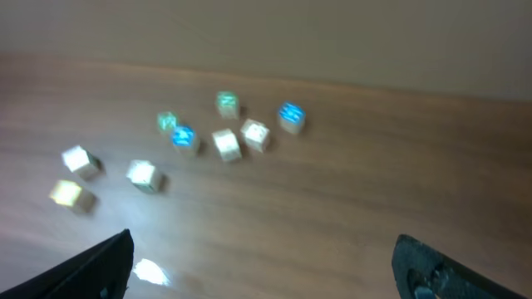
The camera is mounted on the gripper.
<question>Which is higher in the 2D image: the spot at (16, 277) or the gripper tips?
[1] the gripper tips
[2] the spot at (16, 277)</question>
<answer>[1]</answer>
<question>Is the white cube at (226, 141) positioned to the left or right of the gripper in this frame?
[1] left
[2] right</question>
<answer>[1]</answer>
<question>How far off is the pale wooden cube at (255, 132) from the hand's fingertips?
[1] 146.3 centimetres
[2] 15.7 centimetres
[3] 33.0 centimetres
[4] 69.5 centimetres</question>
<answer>[3]</answer>
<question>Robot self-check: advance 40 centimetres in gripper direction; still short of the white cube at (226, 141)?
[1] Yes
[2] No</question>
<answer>[2]</answer>
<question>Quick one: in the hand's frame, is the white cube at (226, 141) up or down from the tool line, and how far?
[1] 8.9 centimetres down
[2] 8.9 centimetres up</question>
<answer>[1]</answer>
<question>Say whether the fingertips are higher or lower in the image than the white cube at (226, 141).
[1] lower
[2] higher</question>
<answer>[1]</answer>
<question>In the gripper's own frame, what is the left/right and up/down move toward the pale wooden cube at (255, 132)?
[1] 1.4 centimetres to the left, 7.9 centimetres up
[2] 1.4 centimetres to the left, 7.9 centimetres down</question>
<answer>[2]</answer>
